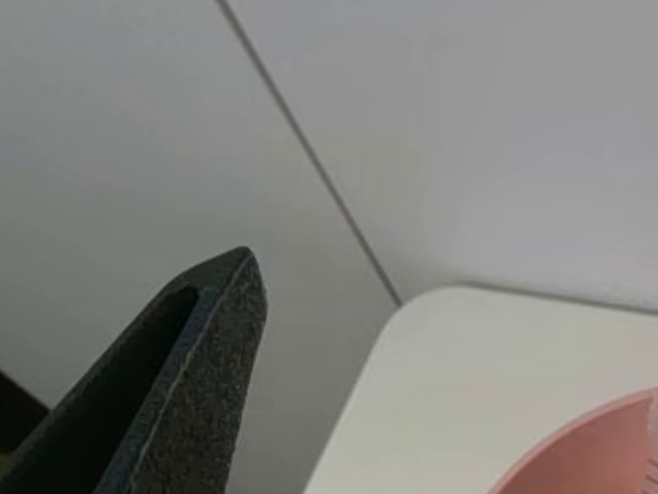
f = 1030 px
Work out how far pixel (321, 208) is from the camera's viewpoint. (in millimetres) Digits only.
429
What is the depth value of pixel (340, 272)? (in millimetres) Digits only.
469
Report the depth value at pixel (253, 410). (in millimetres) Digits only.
681
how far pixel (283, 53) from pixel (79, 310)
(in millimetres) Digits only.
329
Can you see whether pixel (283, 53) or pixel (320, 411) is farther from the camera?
pixel (320, 411)
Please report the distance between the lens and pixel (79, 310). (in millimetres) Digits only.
642
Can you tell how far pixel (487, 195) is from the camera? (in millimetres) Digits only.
370
